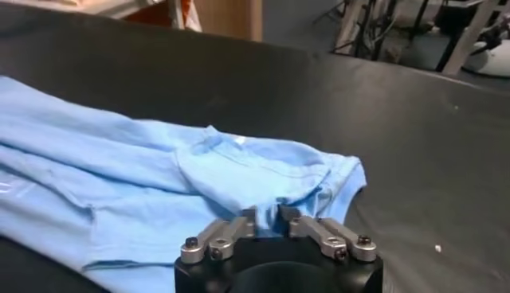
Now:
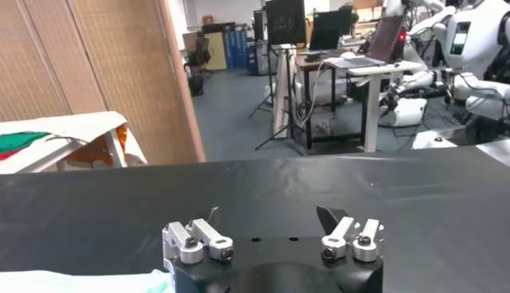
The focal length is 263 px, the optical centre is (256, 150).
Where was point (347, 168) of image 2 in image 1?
[431, 85]
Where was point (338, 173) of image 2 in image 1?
[420, 87]
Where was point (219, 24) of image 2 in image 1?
out of view
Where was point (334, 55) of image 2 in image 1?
out of view
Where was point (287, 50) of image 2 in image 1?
out of view
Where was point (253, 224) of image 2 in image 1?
[320, 111]
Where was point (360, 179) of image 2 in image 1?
[443, 99]
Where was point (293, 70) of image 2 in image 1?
out of view
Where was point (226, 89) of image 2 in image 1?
out of view
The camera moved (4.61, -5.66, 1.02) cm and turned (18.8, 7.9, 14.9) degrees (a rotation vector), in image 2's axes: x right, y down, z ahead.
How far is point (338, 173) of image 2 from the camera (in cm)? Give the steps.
Match in image 1: (420, 87)
Lens distortion: small
Corrected for the turn = (420, 87) rotated by (-18.8, -7.9, -14.9) degrees = (359, 144)
Shift in y = 144 - 173 = -29 px
Pixels from centre = 144 - 150 = -6 px
Depth = (focal length * move down - pixels from centre * move ahead) / shift = (263 * (-5.66) - (-6) * 1.02) / (-29) = (-1488.58 - (-6.12)) / (-29) = -1482.46 / (-29) = 51.1 cm
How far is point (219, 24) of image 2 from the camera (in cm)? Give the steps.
Match in image 1: out of view, so can't triangulate
Estimated depth ~ 612.1 cm
